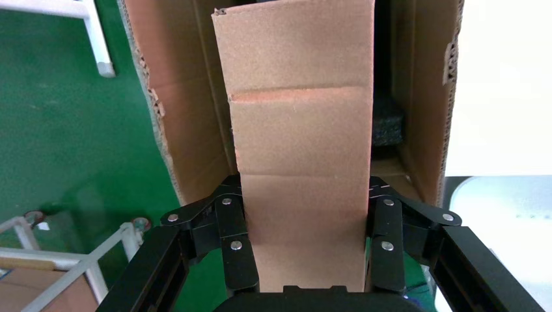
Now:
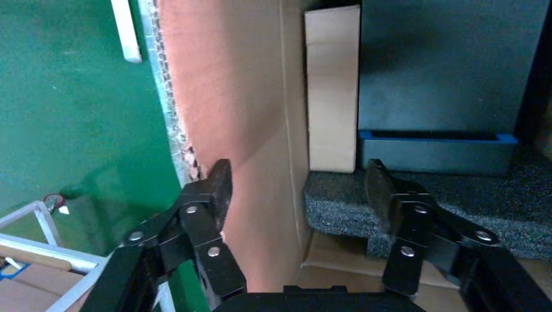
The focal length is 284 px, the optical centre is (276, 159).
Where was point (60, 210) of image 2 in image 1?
[40, 226]
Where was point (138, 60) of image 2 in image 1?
[112, 74]
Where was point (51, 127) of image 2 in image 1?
[30, 144]
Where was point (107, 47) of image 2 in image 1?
[82, 66]
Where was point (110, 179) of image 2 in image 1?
[89, 190]
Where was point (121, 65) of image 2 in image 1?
[96, 82]
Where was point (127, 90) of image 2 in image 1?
[103, 103]
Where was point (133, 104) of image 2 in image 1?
[108, 116]
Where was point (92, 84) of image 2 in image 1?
[70, 100]
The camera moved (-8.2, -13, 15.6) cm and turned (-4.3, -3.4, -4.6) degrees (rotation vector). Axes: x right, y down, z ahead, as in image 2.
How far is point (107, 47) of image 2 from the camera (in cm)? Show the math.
Same point in image 1: (82, 66)
Lens distortion: small
With the camera's turn undone = (82, 66) rotated by (4.3, 3.4, 4.6) degrees = (109, 31)
Parallax in y = 31 - 47 = -16 px
Pixels from centre = 31 - 159 = -128 px
Depth = (focal length * move down - pixels from centre * move ahead) / parallax = (284 * (-13) - (-128) * 15.6) / (-16) = (-3692 - (-1996.8)) / (-16) = -1695.2 / (-16) = 106.0 cm
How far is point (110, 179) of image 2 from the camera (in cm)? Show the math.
Same point in image 1: (89, 190)
Lens distortion: small
With the camera's turn undone = (89, 190) rotated by (4.3, 3.4, 4.6) degrees = (112, 154)
Parallax in y = 154 - 179 = -25 px
Pixels from centre = 154 - 159 = -5 px
Depth = (focal length * move down - pixels from centre * move ahead) / parallax = (284 * (-13) - (-5) * 15.6) / (-25) = (-3692 - (-78)) / (-25) = -3614 / (-25) = 144.6 cm
